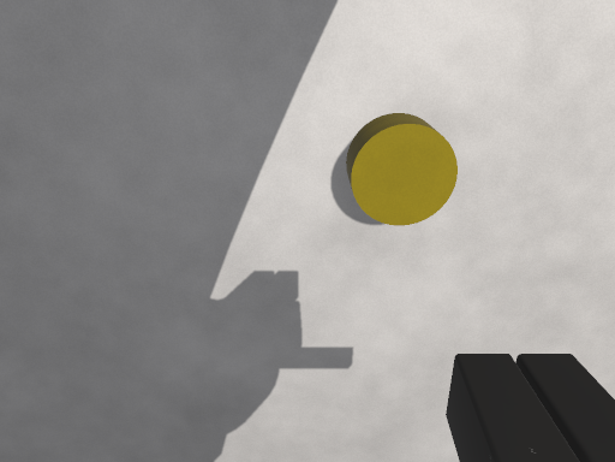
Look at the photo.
Guess how far the cylinder @ (400, 169) is from the lens. -> 19.2 centimeters
Determine whether the spot at (487, 27) is positioned at a distance of less than 8 centimeters from the camera. Yes or no? -> No
is the camera less than 20 centimeters away from the spot at (54, 320)
Yes or no? -> No
Out of the spot at (29, 434) and the spot at (610, 175), which is closer in? -> The spot at (610, 175)
I'd like to know the distance between the spot at (163, 313) and the cylinder @ (400, 169). -> 14.6 centimeters
Compute the norm of the vector from the spot at (610, 175) to the spot at (29, 434). -> 35.4 centimeters
Where along the depth axis is the spot at (179, 272), counting from the camera? -> 23.7 centimeters
